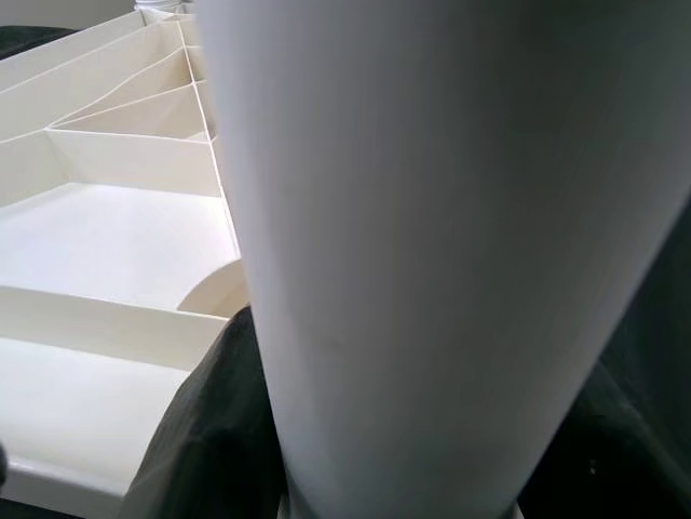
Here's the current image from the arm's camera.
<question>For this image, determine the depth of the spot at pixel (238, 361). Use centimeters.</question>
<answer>6.3 centimeters</answer>
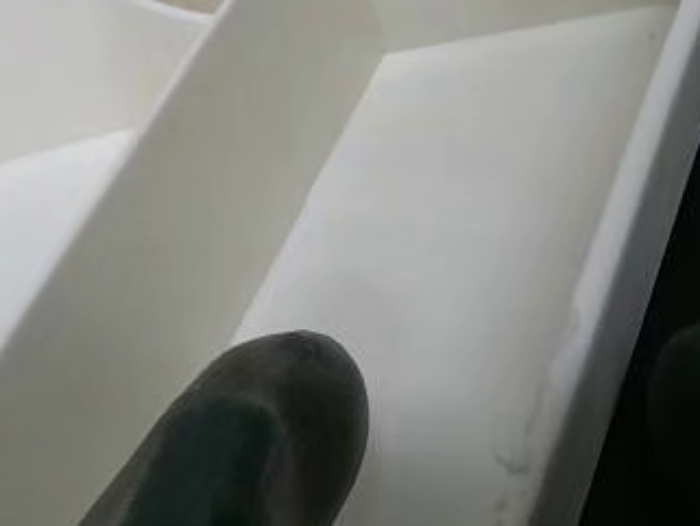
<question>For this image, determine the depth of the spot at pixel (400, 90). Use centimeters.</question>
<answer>15.6 centimeters</answer>
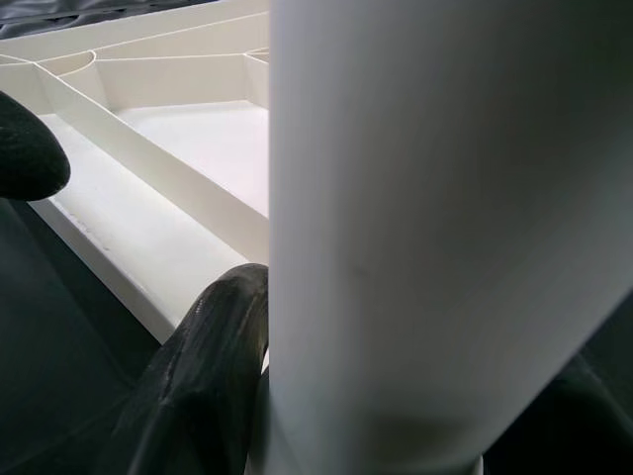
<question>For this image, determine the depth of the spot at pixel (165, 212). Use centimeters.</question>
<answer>17.8 centimeters</answer>
